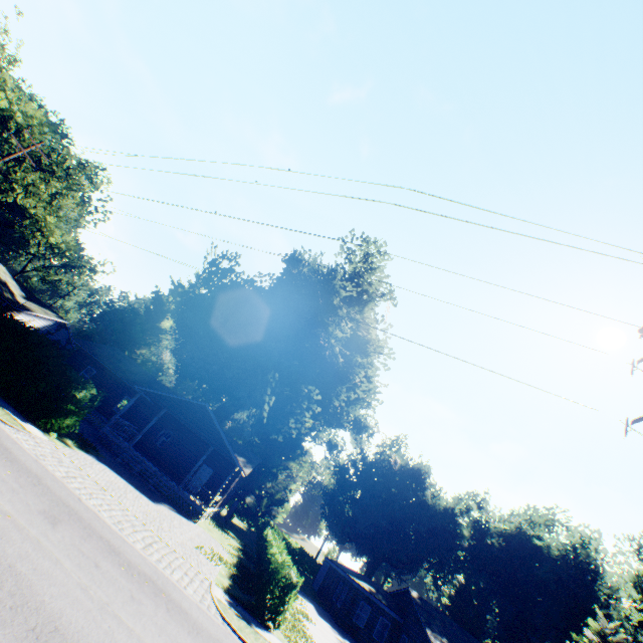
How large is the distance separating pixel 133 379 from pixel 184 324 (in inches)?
461

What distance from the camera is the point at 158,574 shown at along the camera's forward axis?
10805 mm

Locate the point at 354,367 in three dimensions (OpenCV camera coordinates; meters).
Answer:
(4.02, 5.63, 39.59)

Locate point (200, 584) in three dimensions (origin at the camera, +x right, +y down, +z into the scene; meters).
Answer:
(-4.78, 10.38, 12.70)

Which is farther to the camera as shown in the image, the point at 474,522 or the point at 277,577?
the point at 474,522

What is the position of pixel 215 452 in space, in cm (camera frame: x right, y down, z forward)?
(-977, 1208, 2962)

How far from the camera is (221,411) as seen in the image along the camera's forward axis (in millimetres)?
38688

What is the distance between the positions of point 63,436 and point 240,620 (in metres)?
14.0

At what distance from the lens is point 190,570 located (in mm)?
13391

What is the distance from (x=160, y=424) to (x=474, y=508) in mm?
40786

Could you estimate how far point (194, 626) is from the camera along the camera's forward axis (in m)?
9.44

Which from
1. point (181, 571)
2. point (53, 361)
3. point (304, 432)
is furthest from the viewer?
point (304, 432)

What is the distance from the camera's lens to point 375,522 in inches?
1928

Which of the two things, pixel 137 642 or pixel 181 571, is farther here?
pixel 181 571

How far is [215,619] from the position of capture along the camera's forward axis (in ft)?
35.8

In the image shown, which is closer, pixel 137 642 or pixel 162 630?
pixel 137 642

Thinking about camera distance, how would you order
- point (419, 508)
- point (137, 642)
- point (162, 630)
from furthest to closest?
point (419, 508)
point (162, 630)
point (137, 642)

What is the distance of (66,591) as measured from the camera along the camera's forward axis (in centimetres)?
685

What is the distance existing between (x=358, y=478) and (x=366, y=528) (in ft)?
23.2

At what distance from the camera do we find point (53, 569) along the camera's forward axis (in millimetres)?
7199

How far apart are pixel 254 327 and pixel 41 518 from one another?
877 inches

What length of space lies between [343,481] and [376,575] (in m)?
47.3

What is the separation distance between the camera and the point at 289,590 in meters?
14.3
